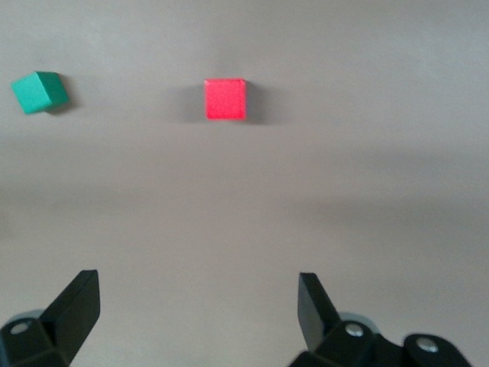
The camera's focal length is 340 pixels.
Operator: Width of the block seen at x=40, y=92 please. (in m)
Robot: around 0.065 meters
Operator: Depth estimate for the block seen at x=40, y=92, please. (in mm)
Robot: around 487 millimeters
